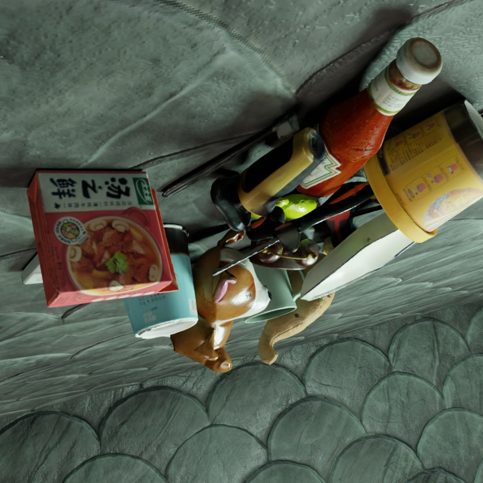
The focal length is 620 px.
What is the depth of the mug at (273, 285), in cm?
96.2
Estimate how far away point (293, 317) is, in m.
0.994
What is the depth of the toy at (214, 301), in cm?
83.6
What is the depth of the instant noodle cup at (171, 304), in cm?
76.5
